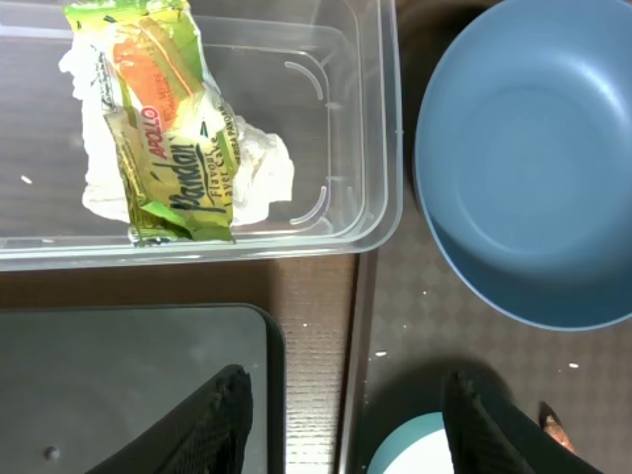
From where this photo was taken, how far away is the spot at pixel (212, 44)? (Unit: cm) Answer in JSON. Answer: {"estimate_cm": 26.8}
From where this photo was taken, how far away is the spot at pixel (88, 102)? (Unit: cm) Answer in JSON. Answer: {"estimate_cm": 22.0}
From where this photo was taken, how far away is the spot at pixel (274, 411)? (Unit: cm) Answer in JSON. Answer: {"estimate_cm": 27.5}
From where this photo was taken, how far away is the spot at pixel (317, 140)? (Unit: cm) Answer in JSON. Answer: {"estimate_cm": 27.5}
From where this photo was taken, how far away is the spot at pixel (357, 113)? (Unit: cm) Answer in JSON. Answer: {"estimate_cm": 27.4}
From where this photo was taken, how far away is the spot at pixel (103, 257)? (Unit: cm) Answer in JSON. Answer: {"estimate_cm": 26.0}
